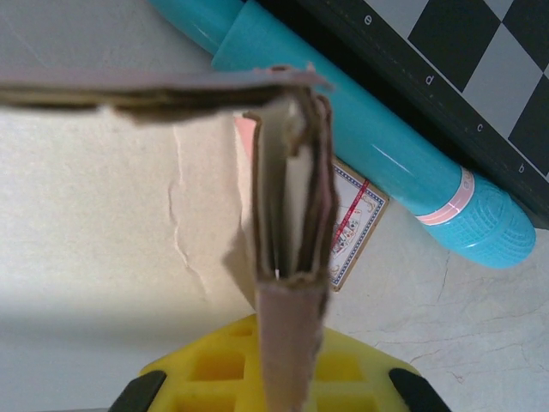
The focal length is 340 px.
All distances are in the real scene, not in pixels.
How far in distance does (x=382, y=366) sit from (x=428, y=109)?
0.126 m

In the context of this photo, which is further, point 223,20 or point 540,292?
point 540,292

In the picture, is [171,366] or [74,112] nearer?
[171,366]

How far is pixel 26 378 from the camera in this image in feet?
0.490

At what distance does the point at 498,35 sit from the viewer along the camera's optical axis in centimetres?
16.0

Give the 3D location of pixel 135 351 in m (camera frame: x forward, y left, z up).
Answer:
(0.164, 0.066, -0.071)

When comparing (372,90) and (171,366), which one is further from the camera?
(372,90)

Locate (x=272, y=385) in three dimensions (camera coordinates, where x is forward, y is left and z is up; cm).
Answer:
(6.1, 0.0, -3.3)

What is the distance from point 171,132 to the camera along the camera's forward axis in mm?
152

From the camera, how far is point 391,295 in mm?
214

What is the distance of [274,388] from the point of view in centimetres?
6.0

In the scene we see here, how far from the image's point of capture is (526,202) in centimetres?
18.6

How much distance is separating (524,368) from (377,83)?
0.276 meters

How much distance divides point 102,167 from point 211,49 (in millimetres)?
69

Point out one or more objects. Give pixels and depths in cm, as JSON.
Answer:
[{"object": "tube", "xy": [369, 129], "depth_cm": 15.2}]

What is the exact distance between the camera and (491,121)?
16.7 centimetres

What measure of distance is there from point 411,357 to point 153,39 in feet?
0.799

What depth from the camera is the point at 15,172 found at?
0.137 meters
